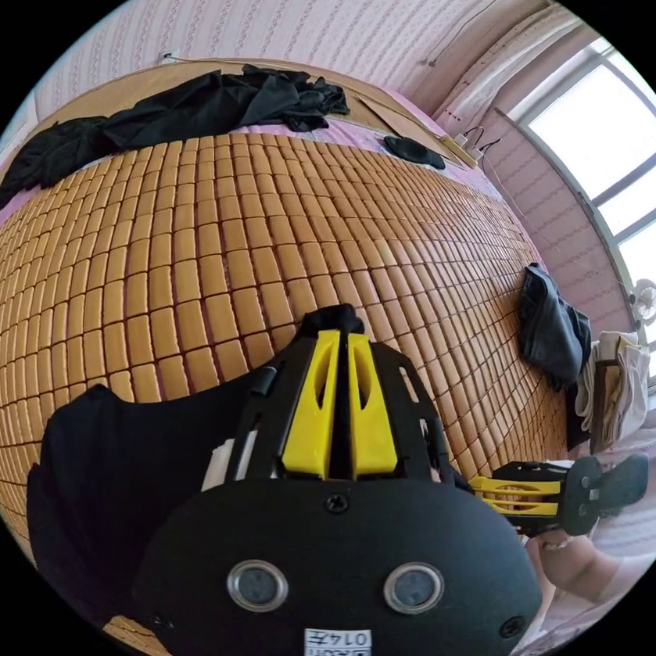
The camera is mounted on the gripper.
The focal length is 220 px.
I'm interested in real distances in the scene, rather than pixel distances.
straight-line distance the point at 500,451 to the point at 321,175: 0.49 m
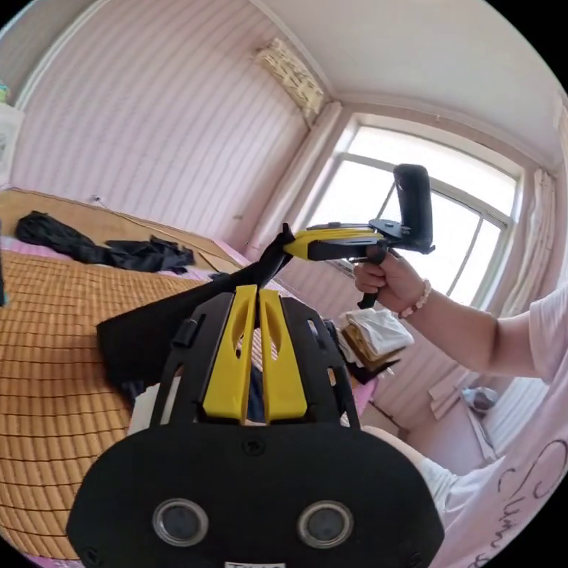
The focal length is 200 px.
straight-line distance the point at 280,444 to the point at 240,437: 0.01 m
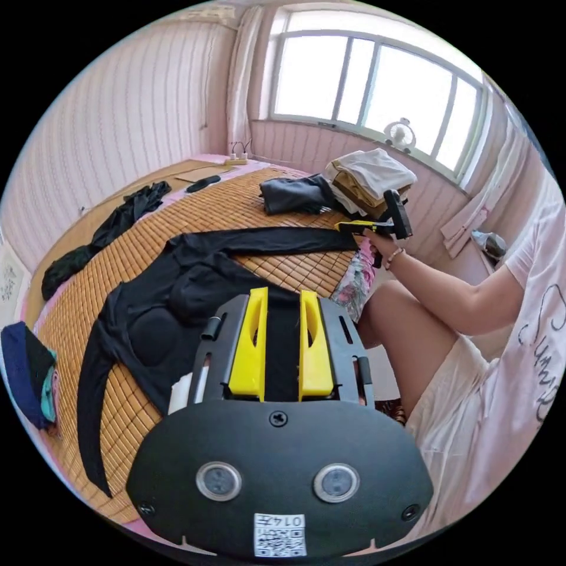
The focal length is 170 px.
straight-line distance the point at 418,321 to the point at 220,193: 0.97 m
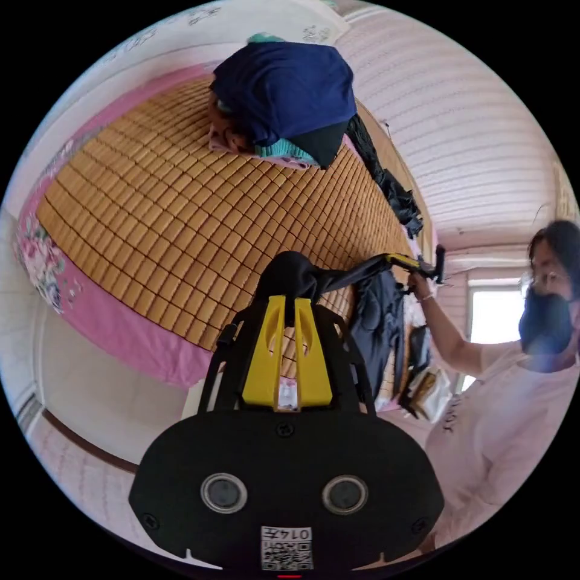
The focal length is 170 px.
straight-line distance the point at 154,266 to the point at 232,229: 0.15 m
